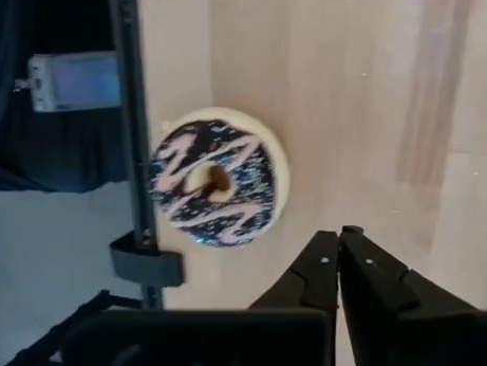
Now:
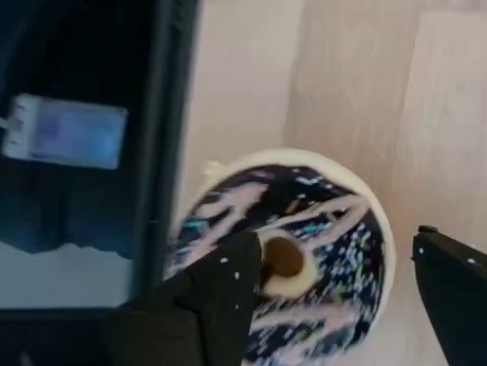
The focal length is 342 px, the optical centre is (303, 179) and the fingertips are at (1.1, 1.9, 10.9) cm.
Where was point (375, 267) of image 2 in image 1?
[269, 177]
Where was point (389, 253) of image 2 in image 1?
[278, 167]
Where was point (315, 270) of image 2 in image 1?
[234, 183]
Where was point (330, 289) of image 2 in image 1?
[242, 193]
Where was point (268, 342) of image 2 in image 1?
[214, 229]
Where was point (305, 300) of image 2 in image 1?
[230, 202]
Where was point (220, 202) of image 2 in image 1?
[170, 148]
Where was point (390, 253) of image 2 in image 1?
[280, 168]
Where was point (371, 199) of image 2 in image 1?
[263, 134]
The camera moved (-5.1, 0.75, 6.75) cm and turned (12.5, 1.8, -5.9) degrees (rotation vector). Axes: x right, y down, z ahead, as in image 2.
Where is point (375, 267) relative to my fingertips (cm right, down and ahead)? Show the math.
In image 1: (269, 177)
Lens distortion: small
Without the rotation = (269, 177) rotated by (-12.5, -1.8, 5.9) degrees = (254, 249)
Parallax in x = 254 − 375 = -121 px
Pixels from centre = 254 − 303 = -49 px
Depth = (focal length × move right − pixels from centre × move ahead) ÷ parallax = (342 × (-5.1) − (-49) × 6.75) ÷ (-121) = (-1744.2 − (-330.75)) ÷ (-121) = -1413.45 ÷ (-121) = 11.7 cm
Right of the camera = (x − centre x) × depth ÷ focal length = (375 − 303) × 11.7 ÷ 342 = 2.5 cm
Down from the camera = (y − centre y) × depth ÷ focal length = (267 − 179) × 11.7 ÷ 342 = 3.0 cm
Offset = (right, down, depth) − fingertips = (2.5, 3.0, 11.7) − (1.1, 1.9, 10.9) = (1.4, 1.1, 0.8) cm
Between the fingers? maybe
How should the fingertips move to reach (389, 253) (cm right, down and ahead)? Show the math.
In image 1: (278, 167)
Lens distortion: small
Without the rotation = (278, 167) rotated by (-12.5, -1.8, 5.9) degrees = (264, 239)
Parallax in x = 264 − 389 = -125 px
Pixels from centre = 264 − 303 = -39 px
Depth = (focal length × move right − pixels from centre × move ahead) ÷ parallax = (342 × (-5.1) − (-39) × 6.75) ÷ (-125) = (-1744.2 − (-263.25)) ÷ (-125) = -1480.95 ÷ (-125) = 11.8 cm
Right of the camera = (x − centre x) × depth ÷ focal length = (389 − 303) × 11.8 ÷ 342 = 3.0 cm
Down from the camera = (y − centre y) × depth ÷ focal length = (253 − 179) × 11.8 ÷ 342 = 2.6 cm
Offset = (right, down, depth) − fingertips = (3.0, 2.6, 11.8) − (1.1, 1.9, 10.9) = (1.9, 0.7, 0.9) cm
Between the fingers? maybe
